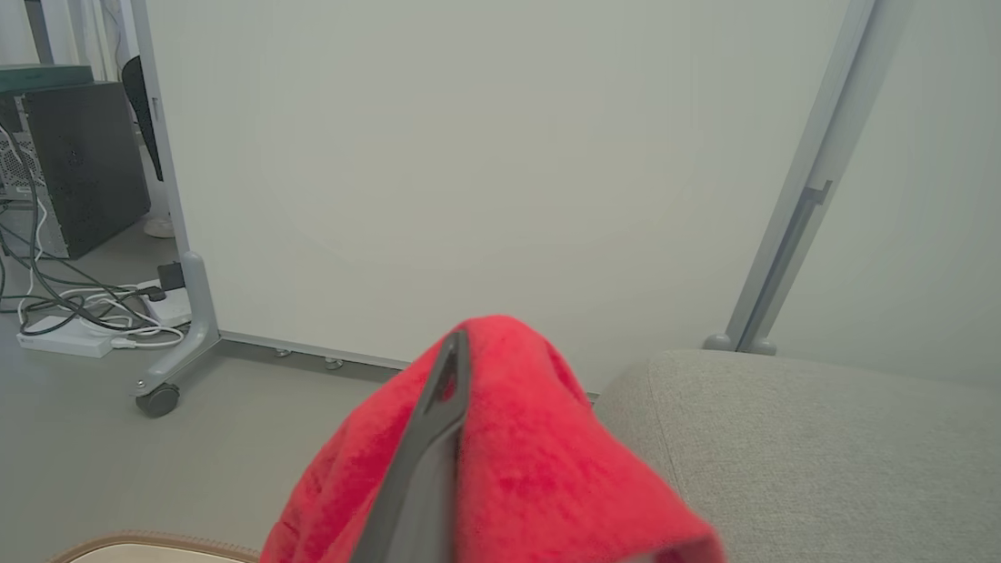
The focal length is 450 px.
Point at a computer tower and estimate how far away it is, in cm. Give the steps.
Location: (68, 123)
Edges: (35, 90), (79, 256)
Size in the image = sqrt((79 - 35)**2 + (256 - 90)**2) = 172 px
Real size ~ 46.0 cm
Depth = focal length * real size / size in the image = 450 * 46.0 / 172 = 120.3 cm
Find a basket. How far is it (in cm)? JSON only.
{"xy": [133, 561], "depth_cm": 43.7}
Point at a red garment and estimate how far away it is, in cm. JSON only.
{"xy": [565, 509], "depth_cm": 5.4}
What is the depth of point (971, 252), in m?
0.620
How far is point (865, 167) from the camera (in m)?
0.598
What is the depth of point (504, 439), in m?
0.065
